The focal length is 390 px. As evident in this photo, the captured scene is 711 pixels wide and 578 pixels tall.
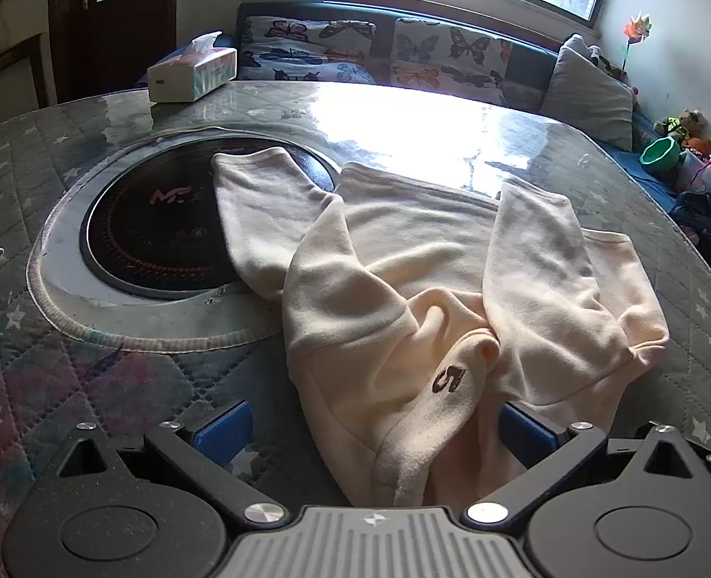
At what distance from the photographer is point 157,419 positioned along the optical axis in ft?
0.54

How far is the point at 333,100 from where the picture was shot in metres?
0.49

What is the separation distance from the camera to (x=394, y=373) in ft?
0.54

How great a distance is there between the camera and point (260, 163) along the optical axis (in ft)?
1.10

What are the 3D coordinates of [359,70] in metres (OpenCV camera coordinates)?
(0.006, -0.977, 1.520)

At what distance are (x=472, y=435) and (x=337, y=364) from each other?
66mm

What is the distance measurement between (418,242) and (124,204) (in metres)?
0.25

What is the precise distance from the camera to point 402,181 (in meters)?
0.32

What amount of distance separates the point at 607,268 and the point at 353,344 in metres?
0.26

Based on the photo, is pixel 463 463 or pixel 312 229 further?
pixel 312 229

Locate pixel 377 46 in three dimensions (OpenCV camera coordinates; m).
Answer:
(0.091, -1.166, 1.572)

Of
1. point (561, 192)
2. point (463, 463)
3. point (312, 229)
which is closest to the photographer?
point (463, 463)

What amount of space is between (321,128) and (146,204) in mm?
219

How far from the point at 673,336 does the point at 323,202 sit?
32.4 cm

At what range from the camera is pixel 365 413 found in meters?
0.15

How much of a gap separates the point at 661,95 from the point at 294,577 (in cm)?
278.3

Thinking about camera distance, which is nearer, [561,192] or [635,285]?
[635,285]

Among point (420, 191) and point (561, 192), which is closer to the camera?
point (420, 191)

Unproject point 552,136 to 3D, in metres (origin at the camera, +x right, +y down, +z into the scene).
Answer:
(0.323, -0.259, 0.542)

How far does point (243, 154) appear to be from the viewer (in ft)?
1.17

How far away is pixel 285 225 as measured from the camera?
0.910ft

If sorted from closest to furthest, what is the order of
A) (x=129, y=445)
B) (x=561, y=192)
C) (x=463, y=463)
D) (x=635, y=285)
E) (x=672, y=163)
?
(x=129, y=445)
(x=463, y=463)
(x=635, y=285)
(x=561, y=192)
(x=672, y=163)

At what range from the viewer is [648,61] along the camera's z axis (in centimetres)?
162.4
